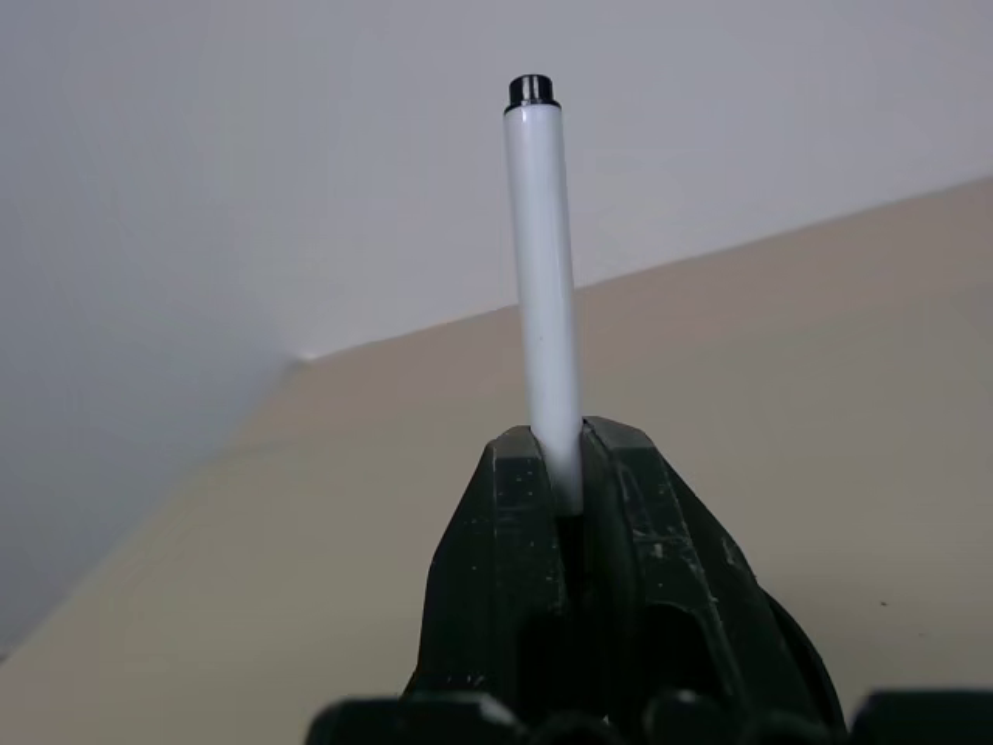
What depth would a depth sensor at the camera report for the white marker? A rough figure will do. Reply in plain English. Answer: Somewhere near 9 cm.
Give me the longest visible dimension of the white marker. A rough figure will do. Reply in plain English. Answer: around 6 cm
